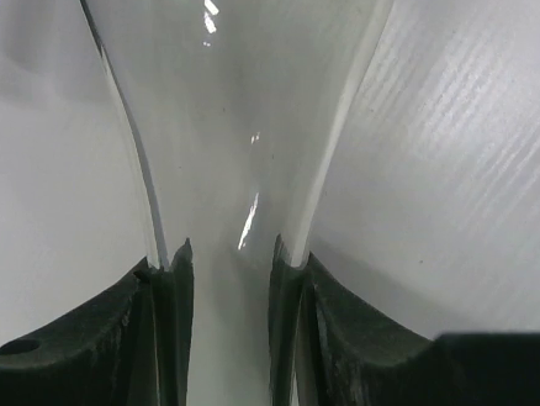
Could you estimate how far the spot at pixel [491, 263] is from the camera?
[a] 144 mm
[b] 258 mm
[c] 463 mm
[a] 144 mm

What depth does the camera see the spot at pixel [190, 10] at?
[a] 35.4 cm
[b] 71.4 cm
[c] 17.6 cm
[c] 17.6 cm

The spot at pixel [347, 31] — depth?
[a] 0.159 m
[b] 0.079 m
[a] 0.159 m

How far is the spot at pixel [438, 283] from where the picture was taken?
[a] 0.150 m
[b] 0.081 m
[a] 0.150 m

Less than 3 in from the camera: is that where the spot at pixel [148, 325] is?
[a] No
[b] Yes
[a] No

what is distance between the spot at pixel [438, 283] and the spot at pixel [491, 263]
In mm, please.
16 mm.

